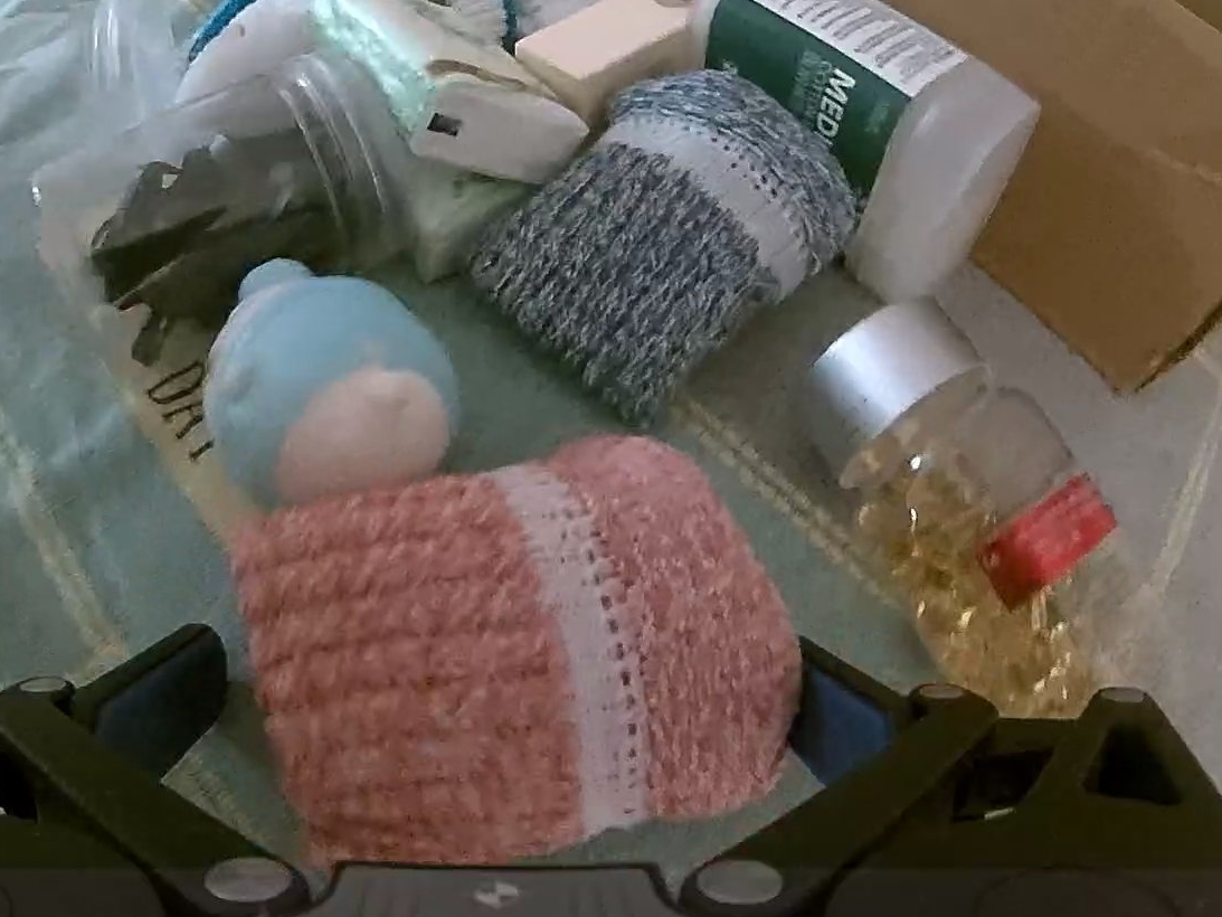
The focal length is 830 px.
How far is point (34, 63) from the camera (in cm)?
25.3
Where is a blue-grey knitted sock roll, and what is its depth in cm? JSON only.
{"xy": [660, 239], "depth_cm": 16.4}
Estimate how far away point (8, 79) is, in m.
0.248
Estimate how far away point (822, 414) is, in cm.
15.2
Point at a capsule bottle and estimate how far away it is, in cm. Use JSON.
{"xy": [962, 485], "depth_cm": 12.8}
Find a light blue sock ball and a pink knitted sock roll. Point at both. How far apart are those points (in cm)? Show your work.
Light blue sock ball: at (335, 385), depth ≈ 13.1 cm
Pink knitted sock roll: at (514, 653), depth ≈ 11.3 cm
Offset across the image ≈ 4.8 cm
Depth offset = 13.1 − 11.3 = 1.8 cm
Distance = √(offset across the image² + depth offset²) = √(4.8² + 1.8²) = 5.1 cm
